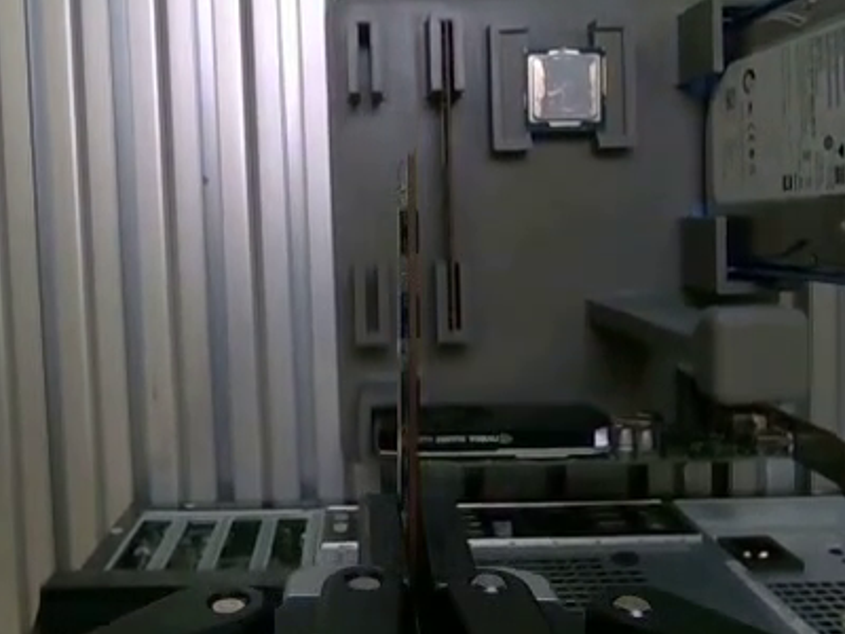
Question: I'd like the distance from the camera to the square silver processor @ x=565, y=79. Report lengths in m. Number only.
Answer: 0.370

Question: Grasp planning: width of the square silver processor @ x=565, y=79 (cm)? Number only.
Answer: 3.4

